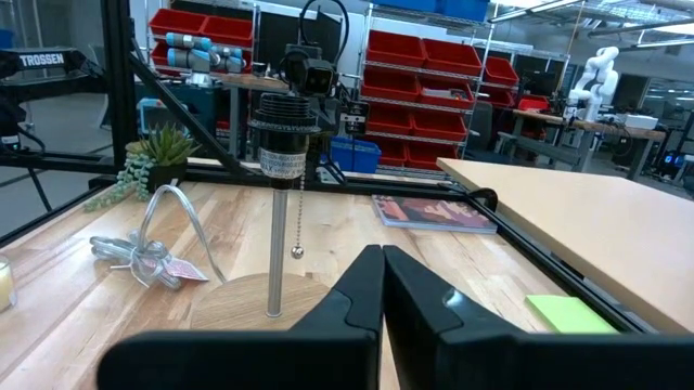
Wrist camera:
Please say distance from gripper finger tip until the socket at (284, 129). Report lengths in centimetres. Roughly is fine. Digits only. 16
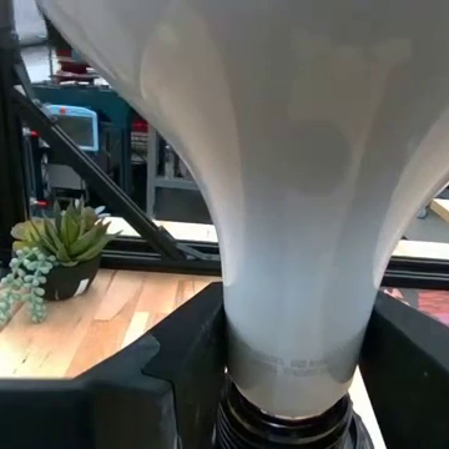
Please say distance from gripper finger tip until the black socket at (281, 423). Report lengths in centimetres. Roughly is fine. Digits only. 3
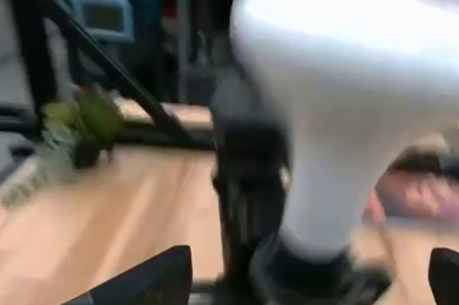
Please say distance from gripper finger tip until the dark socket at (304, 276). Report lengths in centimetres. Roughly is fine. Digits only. 9
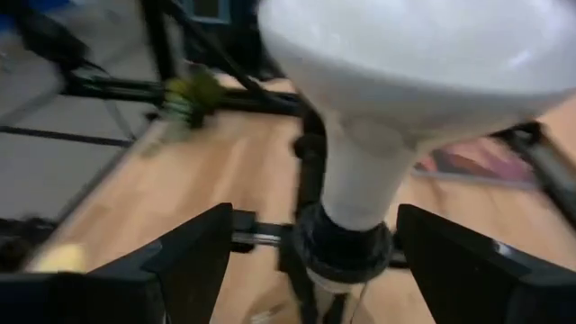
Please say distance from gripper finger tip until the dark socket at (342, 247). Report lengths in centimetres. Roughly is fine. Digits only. 6
